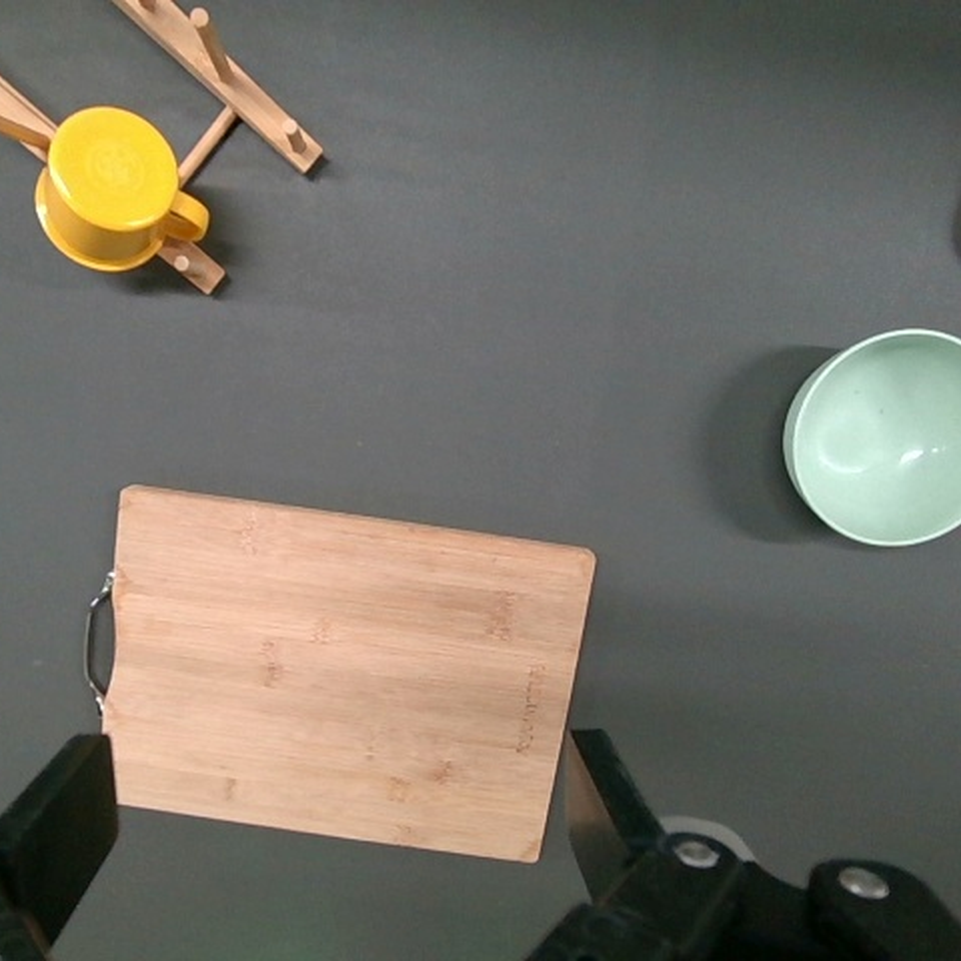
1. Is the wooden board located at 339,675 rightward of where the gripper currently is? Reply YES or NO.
NO.
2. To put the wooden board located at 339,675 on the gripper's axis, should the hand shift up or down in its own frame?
Down.
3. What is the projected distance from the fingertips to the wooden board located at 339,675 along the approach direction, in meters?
About 0.381 meters.
